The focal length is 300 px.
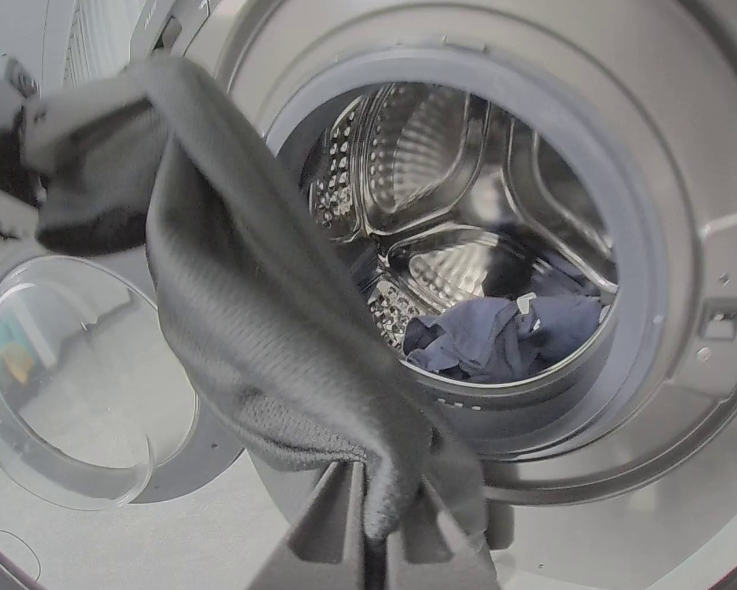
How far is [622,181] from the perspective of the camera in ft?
0.317

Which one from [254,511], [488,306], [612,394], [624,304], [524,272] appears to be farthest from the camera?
[254,511]

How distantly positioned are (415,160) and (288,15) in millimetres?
339

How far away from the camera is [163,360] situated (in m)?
0.293

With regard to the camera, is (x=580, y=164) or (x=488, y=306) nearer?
(x=580, y=164)

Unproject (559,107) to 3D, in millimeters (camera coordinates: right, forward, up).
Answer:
(79, 98, 77)

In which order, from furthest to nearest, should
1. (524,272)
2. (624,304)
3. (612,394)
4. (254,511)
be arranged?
(254,511) → (524,272) → (612,394) → (624,304)

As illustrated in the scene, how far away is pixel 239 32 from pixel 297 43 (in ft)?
0.181

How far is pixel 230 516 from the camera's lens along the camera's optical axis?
0.542 metres

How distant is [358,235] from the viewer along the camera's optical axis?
566mm

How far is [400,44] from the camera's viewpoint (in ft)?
0.396

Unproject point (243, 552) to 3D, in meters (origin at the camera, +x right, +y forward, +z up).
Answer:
(-0.249, 0.460, -0.514)

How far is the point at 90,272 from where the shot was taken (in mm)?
241

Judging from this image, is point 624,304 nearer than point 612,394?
Yes

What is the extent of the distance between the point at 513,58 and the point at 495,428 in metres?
0.262

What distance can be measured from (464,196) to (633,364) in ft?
1.158

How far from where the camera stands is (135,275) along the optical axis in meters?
0.259

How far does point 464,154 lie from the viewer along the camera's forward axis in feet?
1.277

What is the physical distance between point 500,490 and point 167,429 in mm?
387

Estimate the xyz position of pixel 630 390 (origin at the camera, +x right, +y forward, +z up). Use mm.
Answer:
(148, 133, -55)

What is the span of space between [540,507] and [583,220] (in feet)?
1.162

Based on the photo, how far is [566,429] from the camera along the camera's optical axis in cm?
17.2
